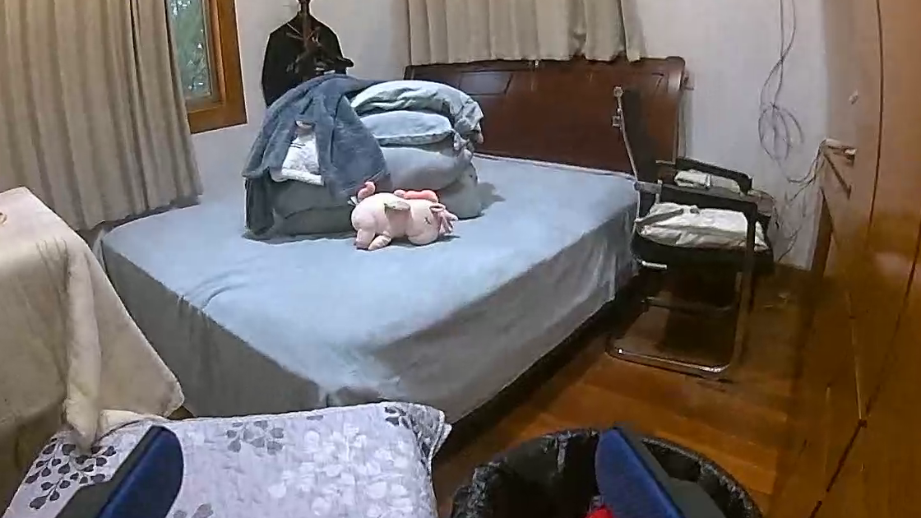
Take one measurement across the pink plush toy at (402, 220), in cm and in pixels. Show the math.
Real size: about 30.7 cm
Opposite edges: (351, 213), (452, 228)
Size in the image = sqrt((452 - 351)^2 + (228 - 213)^2) = 102 px
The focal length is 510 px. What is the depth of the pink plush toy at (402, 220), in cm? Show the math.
Distance = focal length * real size / size in the image = 510 * 30.7 / 102 = 153.5 cm
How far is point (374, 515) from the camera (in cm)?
53.0
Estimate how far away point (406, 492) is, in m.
0.556
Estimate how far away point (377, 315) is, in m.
1.077
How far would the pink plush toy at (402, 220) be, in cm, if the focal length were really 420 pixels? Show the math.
Distance = focal length * real size / size in the image = 420 * 30.7 / 102 = 126.4 cm
